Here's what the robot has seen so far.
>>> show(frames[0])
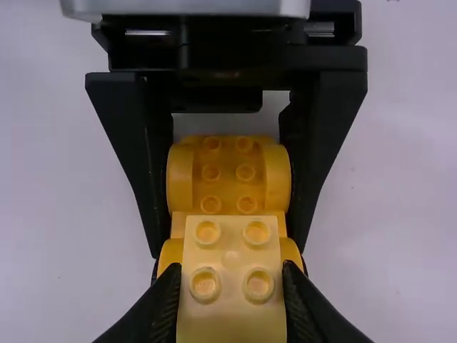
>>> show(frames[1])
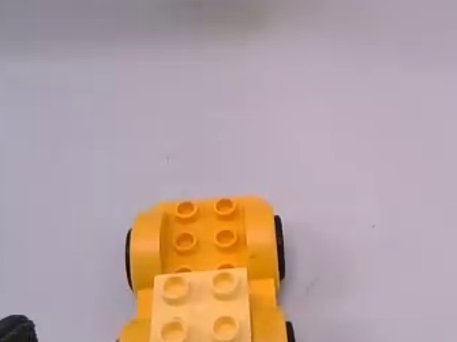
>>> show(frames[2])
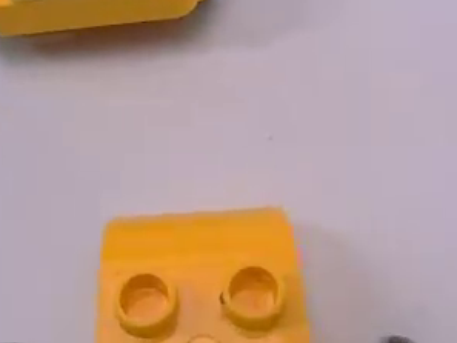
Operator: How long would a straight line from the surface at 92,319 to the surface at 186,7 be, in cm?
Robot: 7.2 cm
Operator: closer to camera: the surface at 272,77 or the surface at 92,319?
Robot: The surface at 92,319
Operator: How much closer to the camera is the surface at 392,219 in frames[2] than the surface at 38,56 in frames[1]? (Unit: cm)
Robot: 22.8 cm
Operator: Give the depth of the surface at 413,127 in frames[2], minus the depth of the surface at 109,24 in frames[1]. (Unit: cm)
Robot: -23.8 cm
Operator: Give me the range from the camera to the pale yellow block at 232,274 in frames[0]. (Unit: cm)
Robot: 8.9 cm
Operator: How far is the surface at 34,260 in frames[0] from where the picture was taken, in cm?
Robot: 13.4 cm
